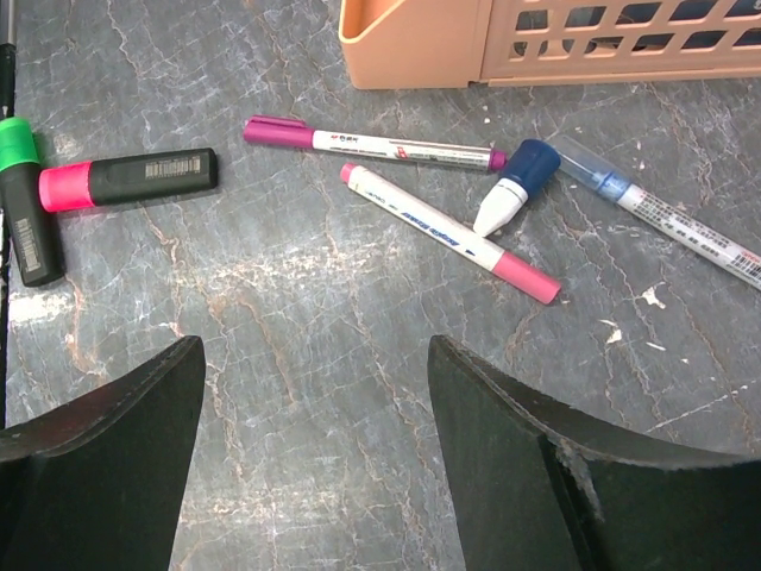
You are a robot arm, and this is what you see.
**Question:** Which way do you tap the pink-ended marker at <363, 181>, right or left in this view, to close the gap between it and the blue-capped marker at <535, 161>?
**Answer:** Right

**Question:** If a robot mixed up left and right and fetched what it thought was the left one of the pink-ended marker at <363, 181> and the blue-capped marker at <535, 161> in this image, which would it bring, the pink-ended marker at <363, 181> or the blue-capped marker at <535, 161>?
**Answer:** The blue-capped marker

